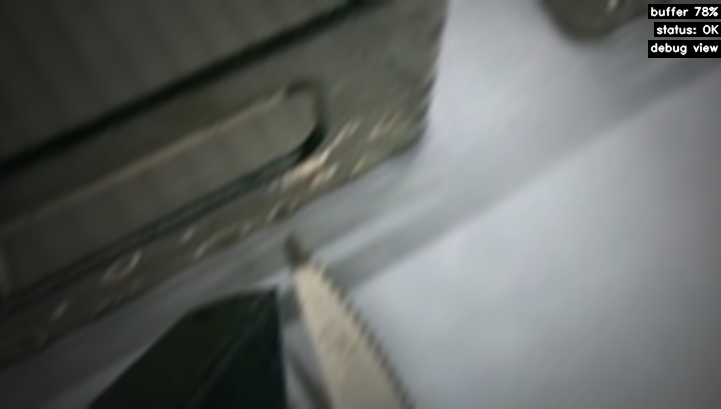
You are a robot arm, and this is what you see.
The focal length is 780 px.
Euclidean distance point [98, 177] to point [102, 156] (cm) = 0.6
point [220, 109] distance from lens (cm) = 14.2
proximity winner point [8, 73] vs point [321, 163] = point [321, 163]
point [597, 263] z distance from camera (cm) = 19.8
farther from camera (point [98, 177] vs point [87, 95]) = point [87, 95]
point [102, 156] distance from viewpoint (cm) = 13.5
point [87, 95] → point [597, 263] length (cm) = 13.8
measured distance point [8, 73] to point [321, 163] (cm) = 9.0
